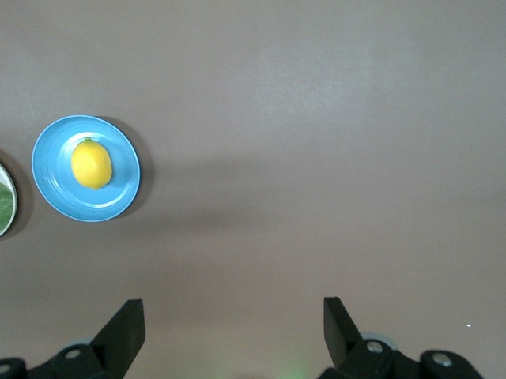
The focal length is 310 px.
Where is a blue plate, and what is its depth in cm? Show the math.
Position in the image: (81, 203)
Endpoints: (32, 168), (139, 168)
Size in the image = 139 - 32 = 107 px
Real size ~ 19.6 cm
Distance from the camera = focal length * real size / size in the image = 310 * 19.6 / 107 = 56.8 cm
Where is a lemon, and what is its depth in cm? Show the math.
Position in the image: (90, 161)
Endpoints: (76, 146), (106, 183)
Size in the image = sqrt((106 - 76)**2 + (183 - 146)**2) = 48 px
Real size ~ 7.8 cm
Distance from the camera = focal length * real size / size in the image = 310 * 7.8 / 48 = 50.4 cm
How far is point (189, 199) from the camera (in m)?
0.588
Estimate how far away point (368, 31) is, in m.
0.523
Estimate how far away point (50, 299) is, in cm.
63.4
